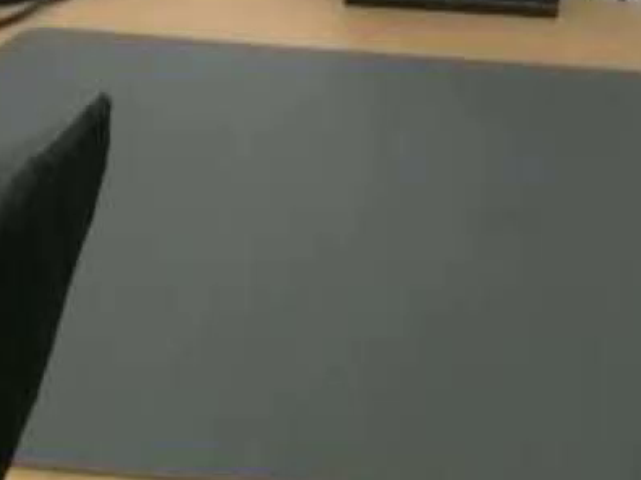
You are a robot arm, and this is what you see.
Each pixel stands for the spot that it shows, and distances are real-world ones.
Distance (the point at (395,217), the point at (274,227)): 2 inches
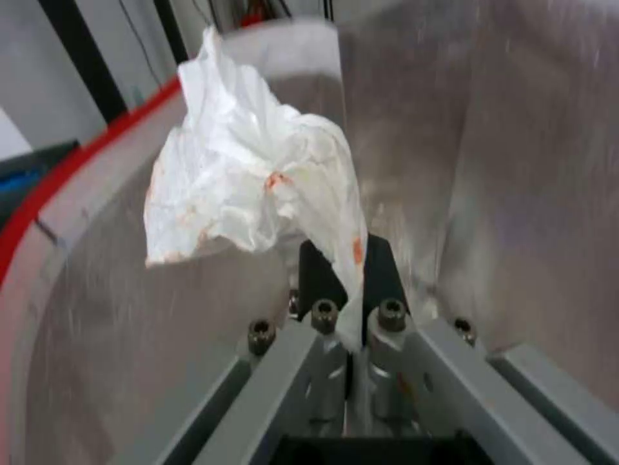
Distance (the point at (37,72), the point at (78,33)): 4 inches
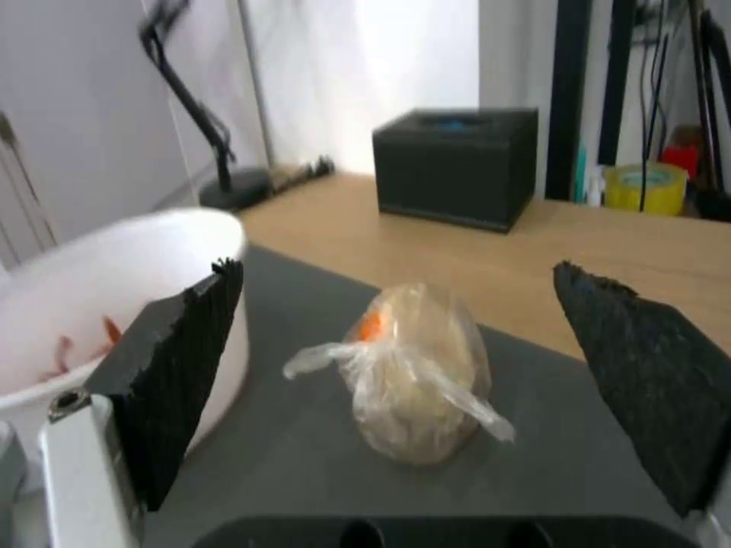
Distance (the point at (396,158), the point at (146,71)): 34 inches
